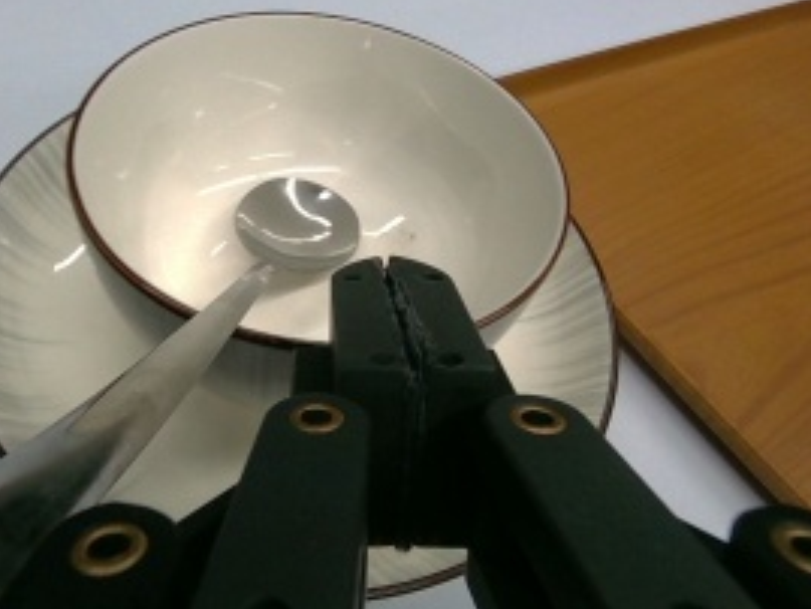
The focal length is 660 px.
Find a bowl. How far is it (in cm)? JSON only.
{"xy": [260, 97], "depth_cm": 19.1}
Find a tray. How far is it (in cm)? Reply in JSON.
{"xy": [761, 131], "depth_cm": 31.5}
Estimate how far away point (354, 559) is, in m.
0.054
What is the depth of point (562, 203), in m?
0.149
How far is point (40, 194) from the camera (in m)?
0.192
